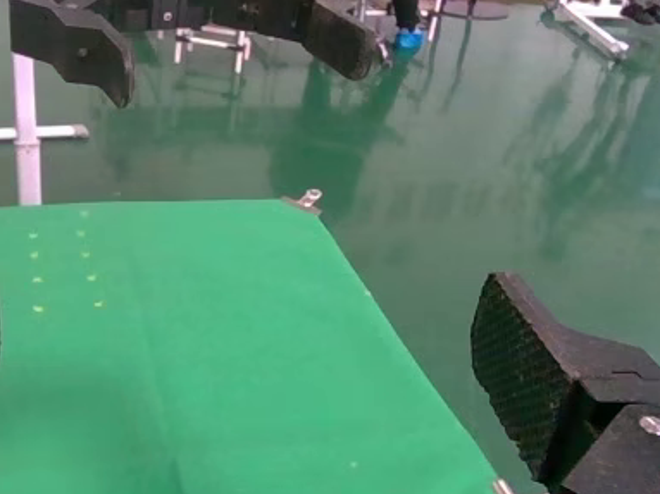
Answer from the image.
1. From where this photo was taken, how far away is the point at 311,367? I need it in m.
The depth of the point at 311,367 is 0.938 m.
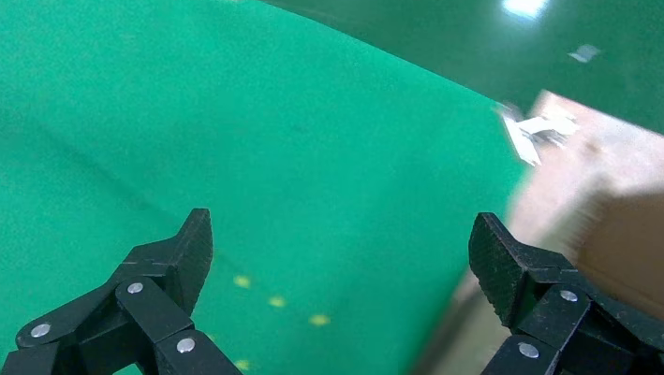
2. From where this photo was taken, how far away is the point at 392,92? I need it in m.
The depth of the point at 392,92 is 0.531 m.
